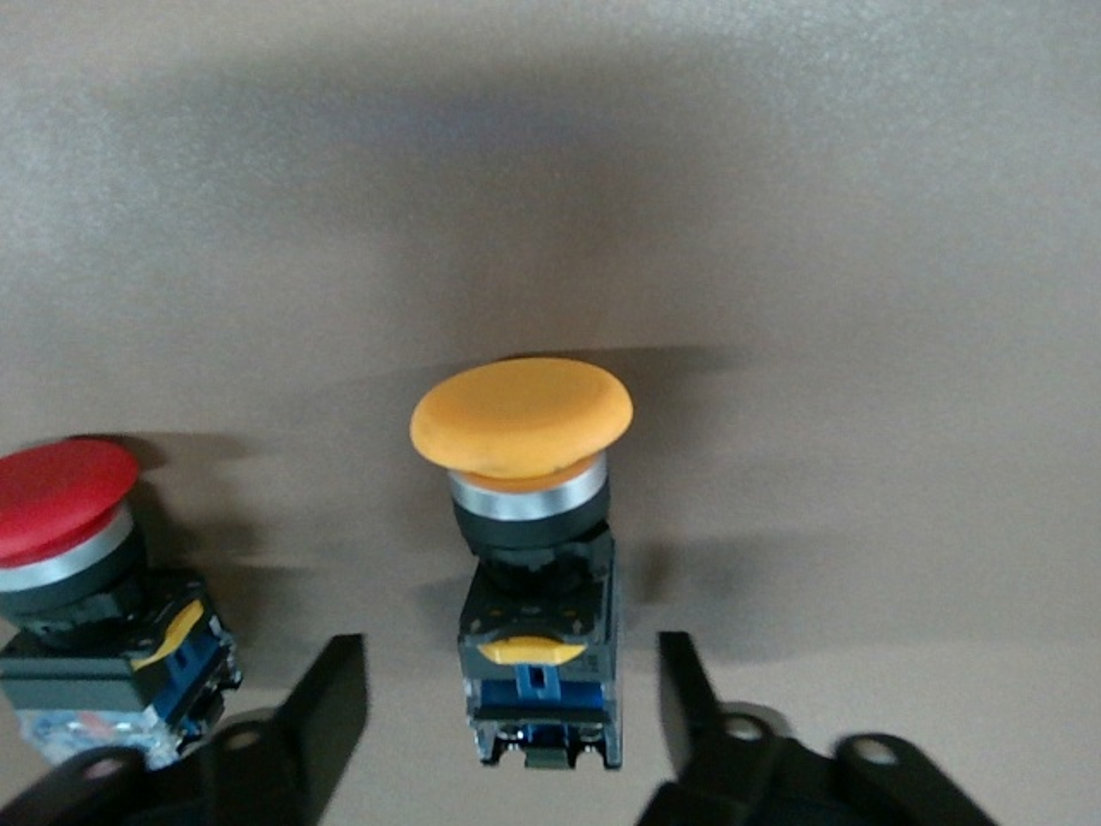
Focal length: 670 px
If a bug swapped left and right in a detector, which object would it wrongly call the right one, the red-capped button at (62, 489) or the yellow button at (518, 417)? The red-capped button.
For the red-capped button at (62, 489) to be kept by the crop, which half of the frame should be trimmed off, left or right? Right.
